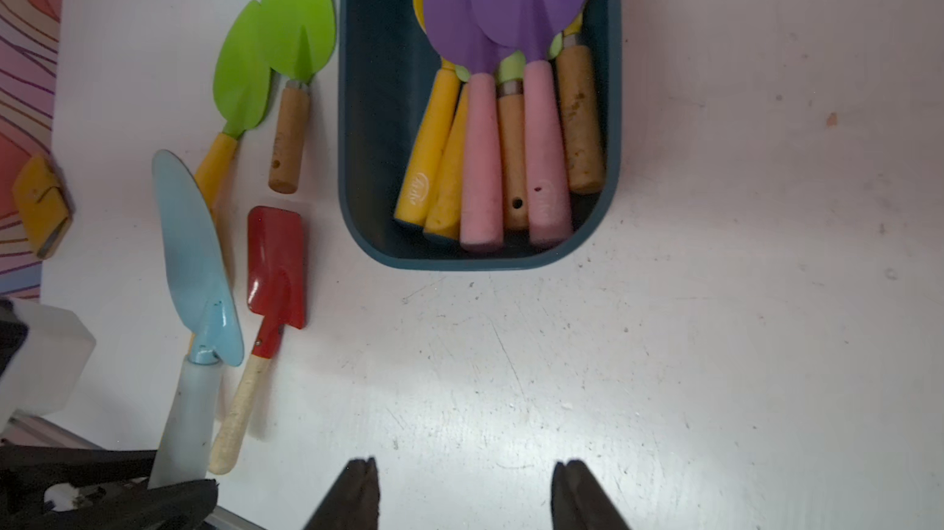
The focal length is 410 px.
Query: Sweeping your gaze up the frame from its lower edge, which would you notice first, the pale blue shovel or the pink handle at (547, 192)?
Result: the pale blue shovel
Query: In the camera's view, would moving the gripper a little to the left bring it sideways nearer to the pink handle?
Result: no
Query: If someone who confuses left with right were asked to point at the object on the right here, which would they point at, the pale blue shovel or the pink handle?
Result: the pale blue shovel
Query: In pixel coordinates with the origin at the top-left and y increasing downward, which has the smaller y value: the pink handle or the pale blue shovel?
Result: the pink handle
